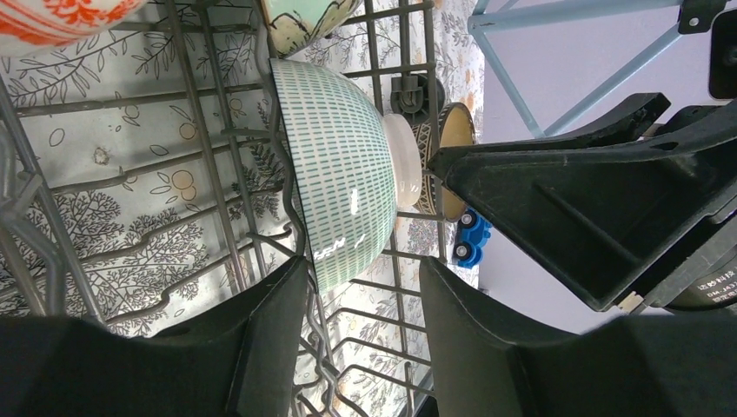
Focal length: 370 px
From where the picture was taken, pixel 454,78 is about 49.5 cm away.
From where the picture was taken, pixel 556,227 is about 15.3 cm away.
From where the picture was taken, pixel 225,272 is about 21.0 cm away.
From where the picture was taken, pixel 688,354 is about 3.2 cm away.
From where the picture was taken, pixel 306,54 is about 24.9 cm away.
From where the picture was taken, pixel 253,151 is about 21.9 cm away.
